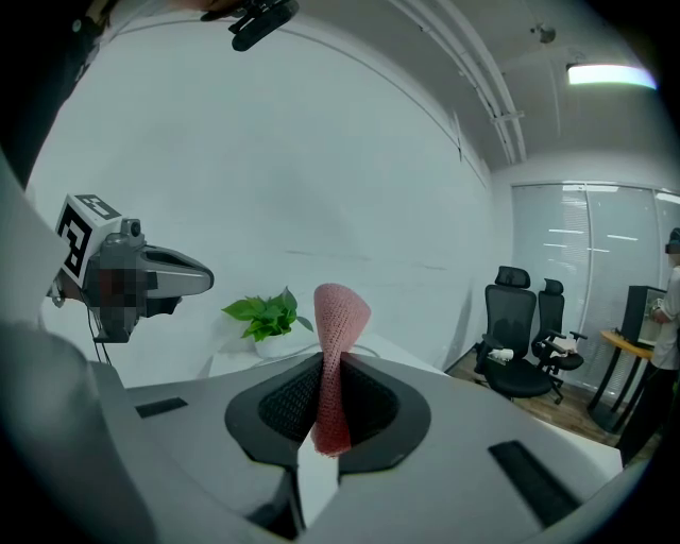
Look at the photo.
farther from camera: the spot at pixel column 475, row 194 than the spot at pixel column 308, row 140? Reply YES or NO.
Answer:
YES
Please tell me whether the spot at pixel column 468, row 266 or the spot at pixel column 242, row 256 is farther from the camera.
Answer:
the spot at pixel column 468, row 266
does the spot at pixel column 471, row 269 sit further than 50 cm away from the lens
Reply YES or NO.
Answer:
YES
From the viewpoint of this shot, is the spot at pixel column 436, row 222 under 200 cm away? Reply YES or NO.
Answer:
YES
